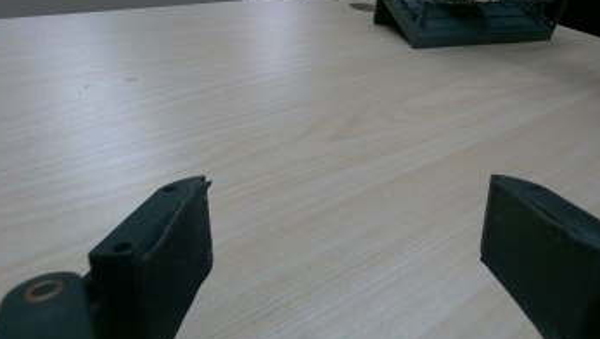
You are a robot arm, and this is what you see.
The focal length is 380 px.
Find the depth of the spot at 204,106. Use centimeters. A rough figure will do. Around 30 cm.
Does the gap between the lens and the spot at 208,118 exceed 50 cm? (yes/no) No.
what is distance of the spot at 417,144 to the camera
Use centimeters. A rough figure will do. Around 27 cm.
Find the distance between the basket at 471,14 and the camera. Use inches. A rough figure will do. Around 20 in.
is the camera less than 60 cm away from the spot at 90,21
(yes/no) Yes.
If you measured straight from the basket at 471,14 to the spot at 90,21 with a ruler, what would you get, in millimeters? Around 476 mm.
